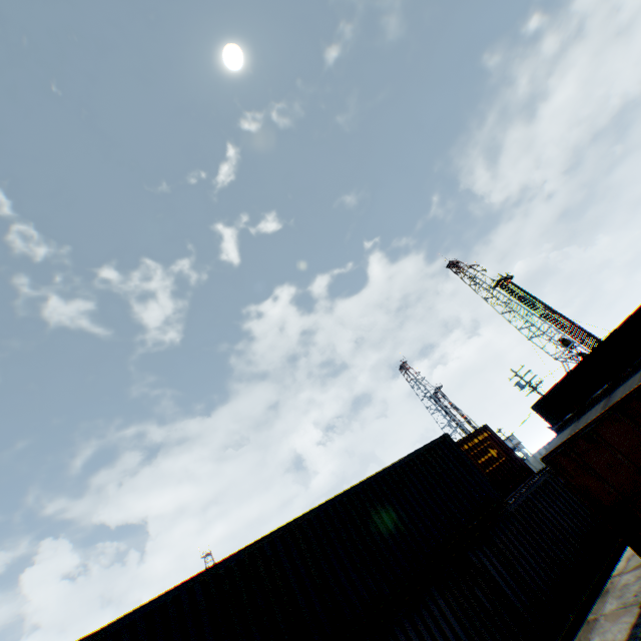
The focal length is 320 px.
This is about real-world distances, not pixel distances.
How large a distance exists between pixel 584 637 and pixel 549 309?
5470cm

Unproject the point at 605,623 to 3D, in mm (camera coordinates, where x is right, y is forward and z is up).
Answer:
(7383, 8305, -7851)

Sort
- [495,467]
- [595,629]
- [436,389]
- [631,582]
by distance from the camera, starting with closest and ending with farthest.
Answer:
[595,629] < [631,582] < [495,467] < [436,389]

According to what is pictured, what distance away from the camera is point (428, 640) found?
313 inches

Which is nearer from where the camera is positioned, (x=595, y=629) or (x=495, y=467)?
(x=595, y=629)

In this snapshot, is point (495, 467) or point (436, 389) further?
point (436, 389)

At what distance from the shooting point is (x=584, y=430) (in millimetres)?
8445

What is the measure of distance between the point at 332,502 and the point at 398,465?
290cm

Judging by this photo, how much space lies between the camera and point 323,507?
380 inches

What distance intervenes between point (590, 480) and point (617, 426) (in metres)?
1.78

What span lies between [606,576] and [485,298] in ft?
176

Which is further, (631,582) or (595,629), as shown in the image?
(631,582)

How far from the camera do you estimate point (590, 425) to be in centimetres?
833

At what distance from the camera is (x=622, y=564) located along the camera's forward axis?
10.3 m

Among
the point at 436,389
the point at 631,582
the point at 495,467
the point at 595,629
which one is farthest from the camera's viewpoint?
the point at 436,389

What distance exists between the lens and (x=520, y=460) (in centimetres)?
1628

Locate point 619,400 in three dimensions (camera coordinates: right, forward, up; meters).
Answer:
(7.27, 7.79, -1.94)

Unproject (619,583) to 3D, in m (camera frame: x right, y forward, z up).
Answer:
(8.85, 9.48, -7.78)

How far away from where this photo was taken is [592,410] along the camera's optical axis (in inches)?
353

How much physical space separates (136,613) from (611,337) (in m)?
26.4

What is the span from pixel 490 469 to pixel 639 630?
8.28m

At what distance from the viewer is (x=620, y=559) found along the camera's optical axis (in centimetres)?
1071

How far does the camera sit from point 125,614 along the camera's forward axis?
22.7 ft
